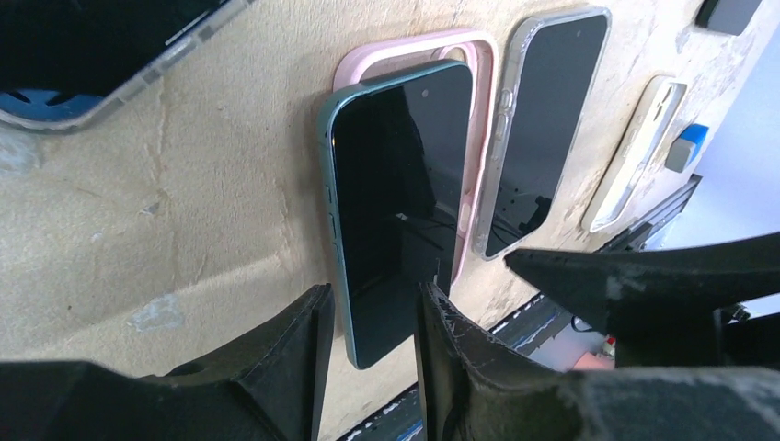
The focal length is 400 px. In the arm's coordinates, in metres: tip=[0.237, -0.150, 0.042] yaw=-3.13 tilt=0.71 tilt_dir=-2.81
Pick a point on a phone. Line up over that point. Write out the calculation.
Phone: pixel (394, 118)
Where the gripper would land: (347, 264)
Error right in the image ≈ 0.025 m
Error up in the image ≈ 0.055 m
Image right, in the arm's axes = (cos(yaw), sin(yaw)) = (cos(-3.13), sin(-3.13)) = (-1.000, -0.012)
Image up, in the arm's axes = (-sin(yaw), cos(yaw)) = (0.012, -1.000)
Move = error right * image right + error up * image up = 0.025 * (-1.000, -0.012) + 0.055 * (0.012, -1.000) = (-0.024, -0.055) m
New position = tip + move = (0.237, -0.150) + (-0.024, -0.055) = (0.213, -0.205) m
Length of the move = sqrt((-0.024)^2 + (-0.055)^2) = 0.060 m
Lined up before moving (within 0.02 m)? 0.060 >= 0.02, so no
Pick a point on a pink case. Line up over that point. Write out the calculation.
Pink case: pixel (383, 57)
Where the gripper would land: (347, 264)
Error right in the image ≈ 0.031 m
Error up in the image ≈ 0.073 m
Image right, in the arm's axes = (cos(yaw), sin(yaw)) = (cos(-3.13), sin(-3.13)) = (-1.000, -0.012)
Image up, in the arm's axes = (-sin(yaw), cos(yaw)) = (0.012, -1.000)
Move = error right * image right + error up * image up = 0.031 * (-1.000, -0.012) + 0.073 * (0.012, -1.000) = (-0.030, -0.073) m
New position = tip + move = (0.237, -0.150) + (-0.030, -0.073) = (0.207, -0.223) m
Length of the move = sqrt((-0.030)^2 + (-0.073)^2) = 0.079 m
Lined up before moving (within 0.02 m)? 0.079 >= 0.02, so no
